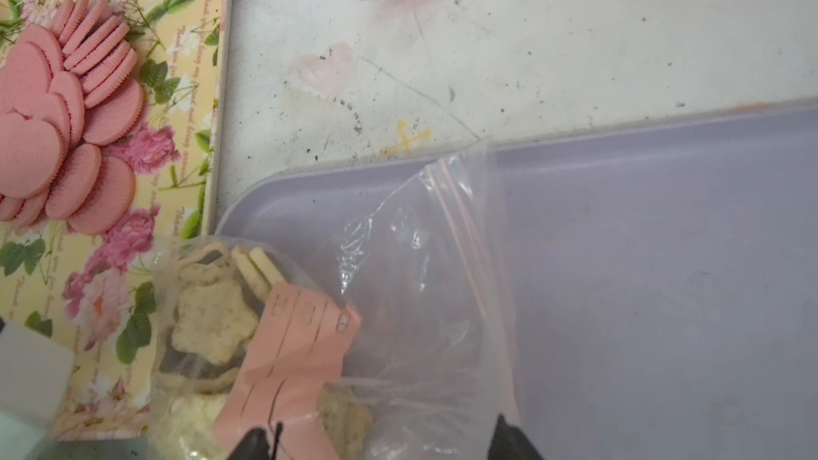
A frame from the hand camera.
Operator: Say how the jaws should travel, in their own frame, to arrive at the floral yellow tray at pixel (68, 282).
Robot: 171 mm left / 53 mm down / 125 mm forward.
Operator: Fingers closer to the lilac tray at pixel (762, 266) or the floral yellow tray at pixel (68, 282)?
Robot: The lilac tray.
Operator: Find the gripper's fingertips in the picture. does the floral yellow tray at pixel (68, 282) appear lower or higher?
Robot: Higher.
